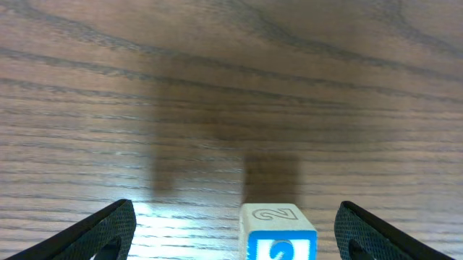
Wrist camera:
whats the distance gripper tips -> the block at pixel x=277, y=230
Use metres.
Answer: 0.023 m
